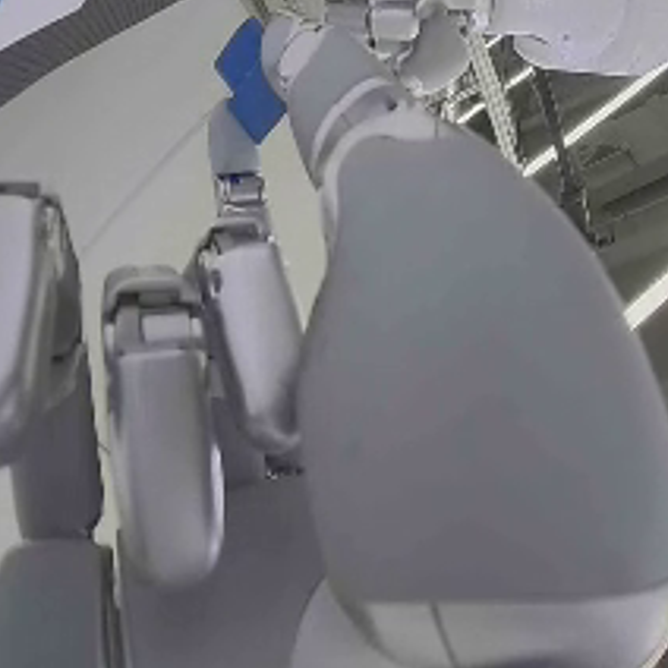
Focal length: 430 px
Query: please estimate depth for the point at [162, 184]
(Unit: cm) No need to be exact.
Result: 108 centimetres or so.
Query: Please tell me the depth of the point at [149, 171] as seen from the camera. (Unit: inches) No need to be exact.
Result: Maybe 41 inches.
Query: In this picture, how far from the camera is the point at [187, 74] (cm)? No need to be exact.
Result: It's about 107 centimetres away.
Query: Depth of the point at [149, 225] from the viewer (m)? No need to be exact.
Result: About 1.07 metres.
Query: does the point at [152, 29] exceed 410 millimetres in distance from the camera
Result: Yes.
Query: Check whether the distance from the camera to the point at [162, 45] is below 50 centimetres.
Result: No.
